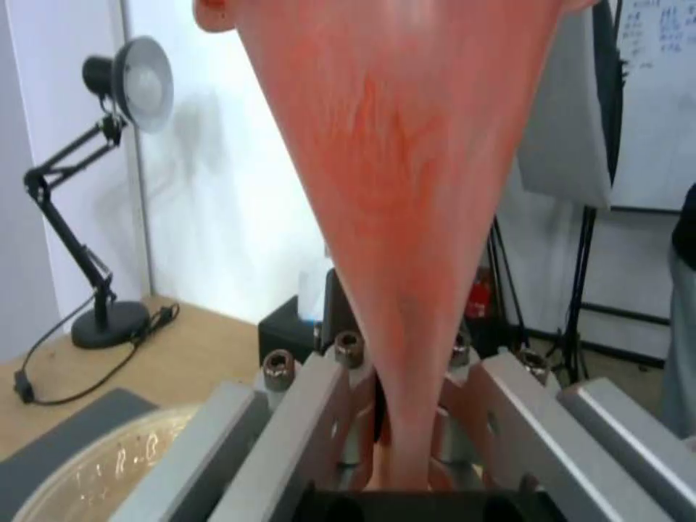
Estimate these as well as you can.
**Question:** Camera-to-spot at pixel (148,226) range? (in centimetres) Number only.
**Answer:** 92

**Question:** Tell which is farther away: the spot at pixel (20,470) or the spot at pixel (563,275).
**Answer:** spot at pixel (563,275)

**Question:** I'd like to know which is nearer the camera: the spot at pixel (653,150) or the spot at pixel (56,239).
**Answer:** spot at pixel (56,239)

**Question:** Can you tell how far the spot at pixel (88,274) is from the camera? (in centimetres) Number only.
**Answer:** 74

